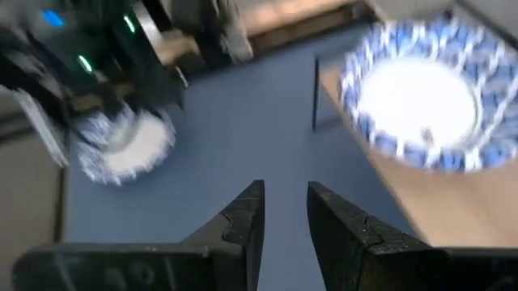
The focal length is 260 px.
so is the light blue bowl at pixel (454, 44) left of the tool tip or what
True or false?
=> False.
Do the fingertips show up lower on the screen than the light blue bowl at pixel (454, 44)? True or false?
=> True.
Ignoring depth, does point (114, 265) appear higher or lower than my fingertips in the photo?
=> Lower.
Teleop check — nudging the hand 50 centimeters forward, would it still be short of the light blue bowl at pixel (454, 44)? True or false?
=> False.
